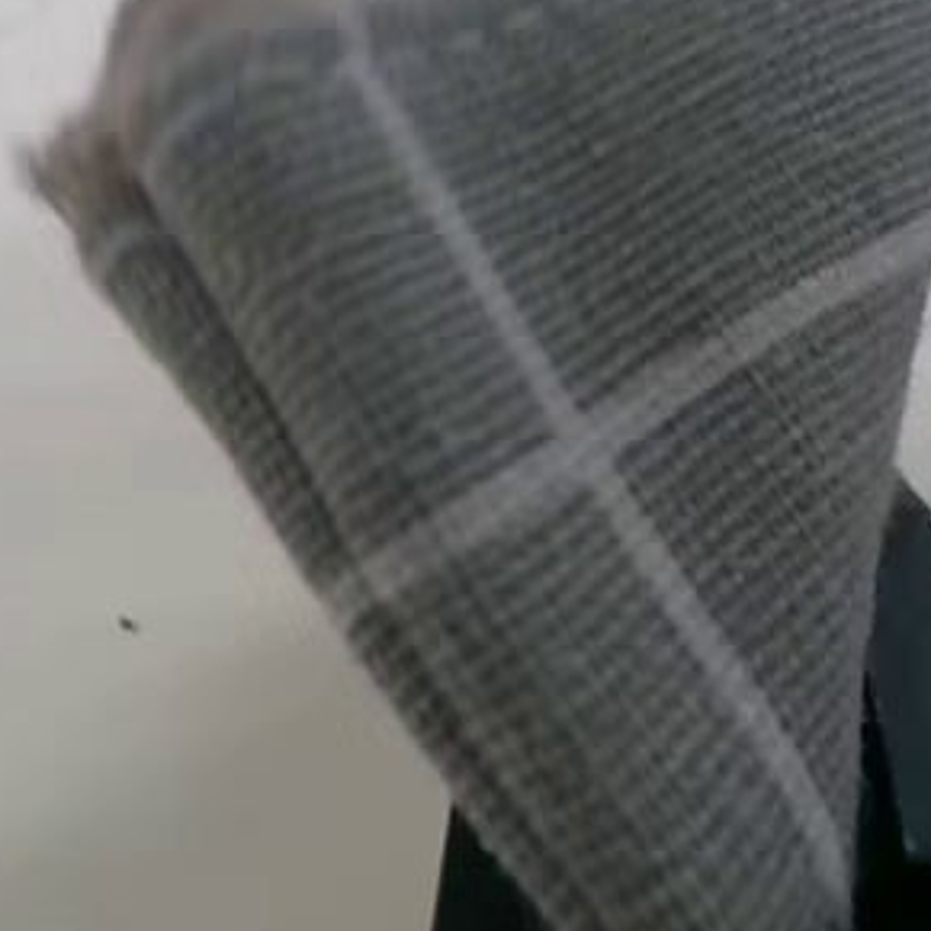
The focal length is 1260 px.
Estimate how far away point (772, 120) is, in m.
0.057
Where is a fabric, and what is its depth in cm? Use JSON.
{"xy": [512, 197], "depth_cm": 5.2}
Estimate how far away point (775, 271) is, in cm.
5.8
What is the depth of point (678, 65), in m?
0.055
